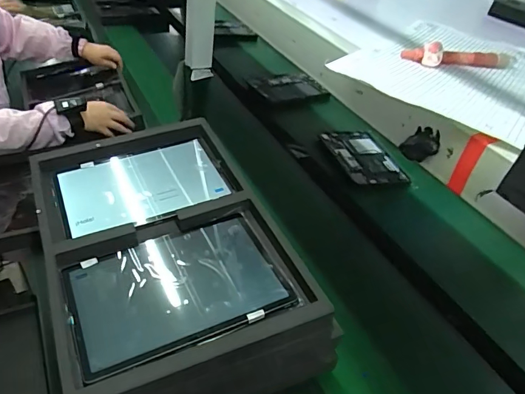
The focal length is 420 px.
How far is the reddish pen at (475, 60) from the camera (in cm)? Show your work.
Opposite edges: (399, 55), (510, 56)
True size parallel to the image plane ≈ 12.0 cm
Apparent size = √((510 − 399)² + (56 − 55)²) = 111 px
Depth = focal length × true size / apparent size = 420 × 12.0 / 111 = 45.4 cm
